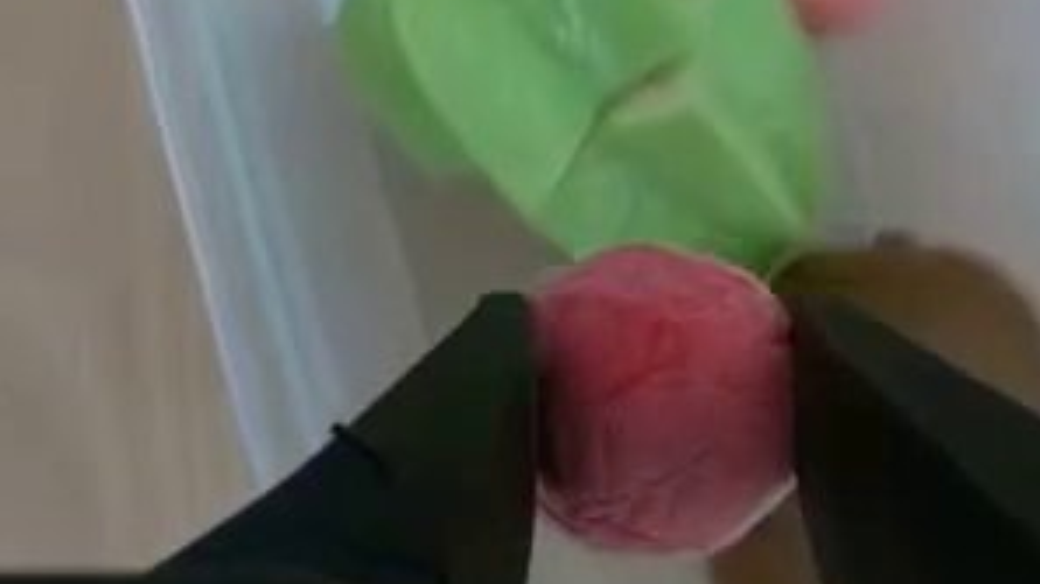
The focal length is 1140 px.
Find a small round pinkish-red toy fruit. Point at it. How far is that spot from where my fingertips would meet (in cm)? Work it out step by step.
Where the fingertips would meet: at (659, 340), depth ≈ 10.9 cm
Small round pinkish-red toy fruit: at (660, 326), depth ≈ 9.9 cm
Forward = object depth − fingertip depth = 9.9 − 10.9 = -1.0 cm
Right of the fingertips ≈ -0.1 cm
Down from the fingertips ≈ -0.3 cm
Straight-line distance = √(forward² + right² + down²) = √((-1.0)² + (-0.1)² + (-0.3)²) = 1.0 cm
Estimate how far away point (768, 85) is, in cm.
15.2
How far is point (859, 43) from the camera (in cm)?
19.5
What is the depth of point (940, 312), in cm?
15.3
